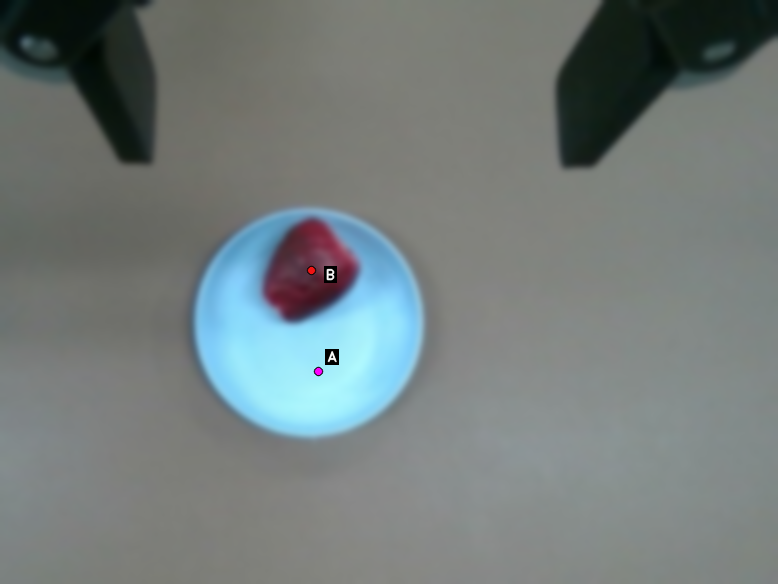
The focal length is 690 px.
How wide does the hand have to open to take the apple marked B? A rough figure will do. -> 3 inches
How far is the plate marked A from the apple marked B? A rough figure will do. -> 4 inches
